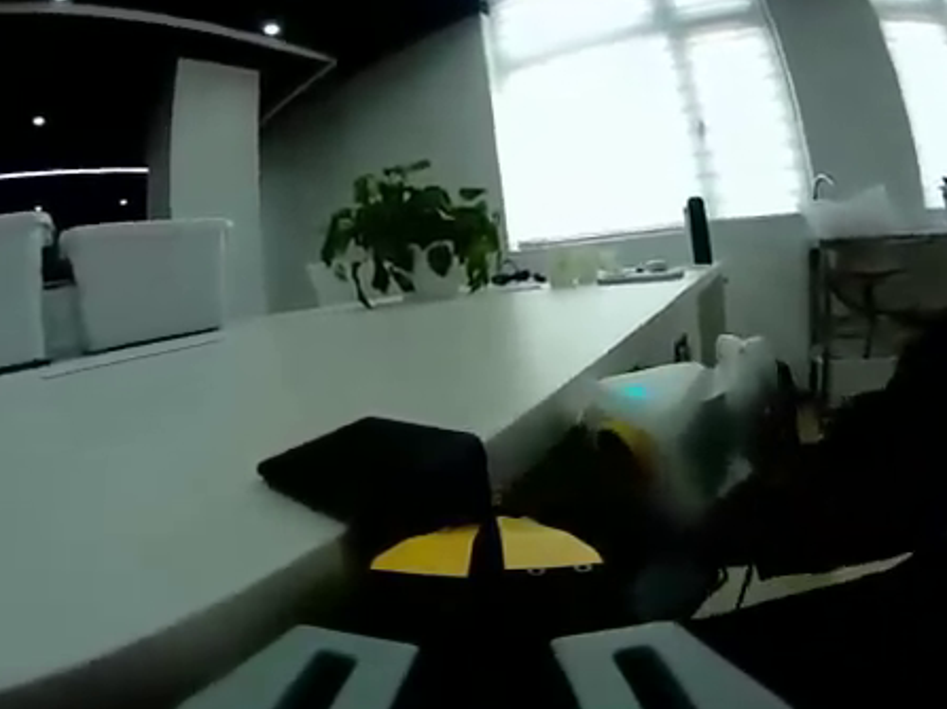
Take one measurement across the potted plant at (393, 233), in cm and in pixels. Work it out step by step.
Physical span ≈ 39.5 cm
Endpoints: (325, 244), (495, 218)
Apparent span = √((495 - 325)² + (244 - 218)²) = 172 px
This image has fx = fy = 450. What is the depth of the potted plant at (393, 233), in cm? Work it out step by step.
Distance from the camera = focal length · physical span / apparent span = 450 · 39.5 / 172 = 103.3 cm
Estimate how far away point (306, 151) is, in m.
3.655
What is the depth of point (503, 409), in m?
0.168
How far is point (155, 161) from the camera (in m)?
2.500
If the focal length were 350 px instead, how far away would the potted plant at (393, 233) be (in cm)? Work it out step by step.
Distance from the camera = focal length · physical span / apparent span = 350 · 39.5 / 172 = 80.4 cm
